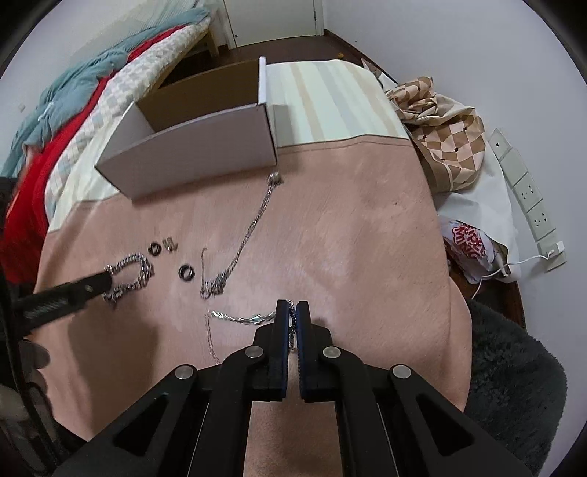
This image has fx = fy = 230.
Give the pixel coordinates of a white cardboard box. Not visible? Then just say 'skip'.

(191,161)

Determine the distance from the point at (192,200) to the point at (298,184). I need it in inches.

4.0 in

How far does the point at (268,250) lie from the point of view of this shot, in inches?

6.8 in

